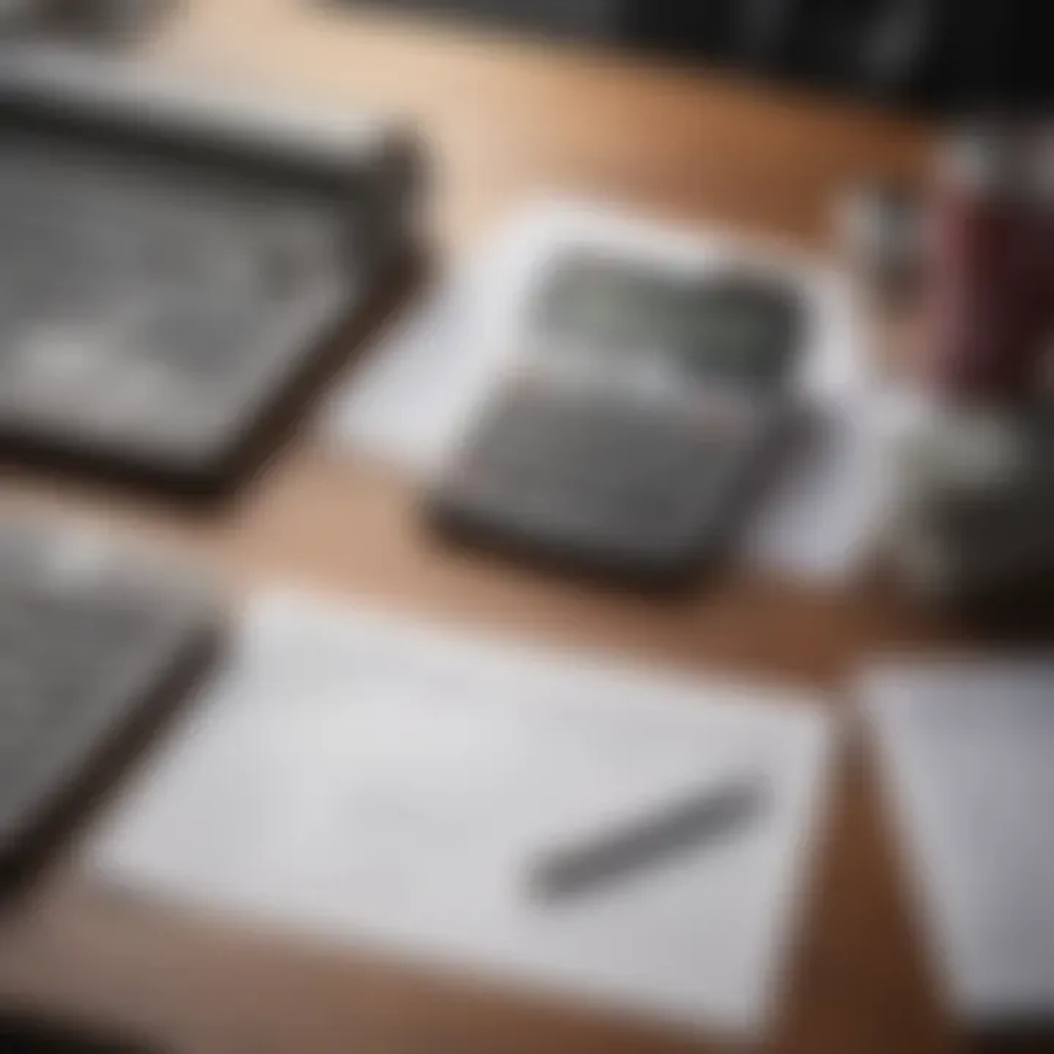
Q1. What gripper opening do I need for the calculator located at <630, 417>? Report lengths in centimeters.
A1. 11.2 cm.

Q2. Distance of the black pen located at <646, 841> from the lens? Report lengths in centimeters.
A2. 110.8 cm.

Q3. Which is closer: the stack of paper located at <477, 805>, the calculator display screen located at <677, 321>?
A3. The stack of paper.

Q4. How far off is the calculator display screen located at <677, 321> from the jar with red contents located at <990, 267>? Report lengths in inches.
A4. 5.3 in.

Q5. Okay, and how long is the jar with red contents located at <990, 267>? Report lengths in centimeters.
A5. 9.7 cm.

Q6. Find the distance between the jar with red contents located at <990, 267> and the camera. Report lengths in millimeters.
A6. 1266 mm.

